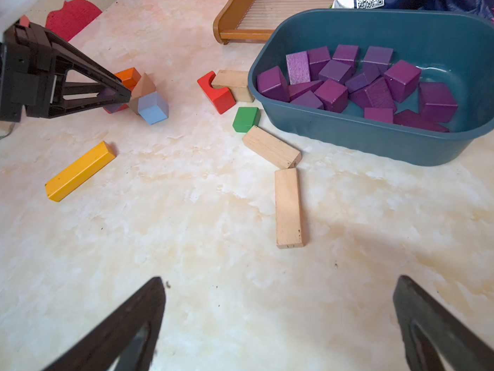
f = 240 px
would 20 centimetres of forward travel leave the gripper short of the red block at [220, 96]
yep
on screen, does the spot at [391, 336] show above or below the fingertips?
below
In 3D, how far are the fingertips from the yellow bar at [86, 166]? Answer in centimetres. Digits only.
35.8
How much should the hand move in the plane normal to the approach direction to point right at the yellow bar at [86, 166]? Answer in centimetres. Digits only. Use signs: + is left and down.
(26.9, 7.3)
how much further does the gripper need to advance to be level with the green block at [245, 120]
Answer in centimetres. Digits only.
23.5
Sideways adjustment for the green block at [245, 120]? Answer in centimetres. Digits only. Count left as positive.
4.3
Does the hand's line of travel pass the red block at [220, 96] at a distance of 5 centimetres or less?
nope
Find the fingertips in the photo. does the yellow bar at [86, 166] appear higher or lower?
higher
